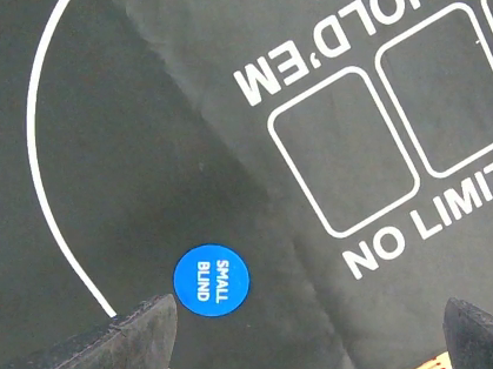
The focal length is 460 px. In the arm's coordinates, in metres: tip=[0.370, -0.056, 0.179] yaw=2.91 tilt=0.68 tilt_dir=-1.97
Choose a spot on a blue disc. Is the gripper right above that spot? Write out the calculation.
Blue disc: pixel (212, 277)
Where the gripper would land: (278, 229)
Gap right in the picture ≈ -0.044 m
Gap up in the picture ≈ -0.031 m
Picture right, in the arm's axes = (cos(yaw), sin(yaw)) = (cos(2.91), sin(2.91)) = (-0.973, 0.230)
Picture up, in the arm's axes = (-sin(yaw), cos(yaw)) = (-0.230, -0.973)
Move = gap right × picture right + gap up × picture up = -0.044 × (-0.973, 0.230) + (-0.031) × (-0.230, -0.973) = (0.050, 0.020) m
New position = tip + move = (0.370, -0.056) + (0.050, 0.020) = (0.420, -0.036) m
Distance to move = √(0.050² + 0.020²) = 0.054 m
Lined up (within 0.02 m)? 0.054 ≥ 0.02, so no
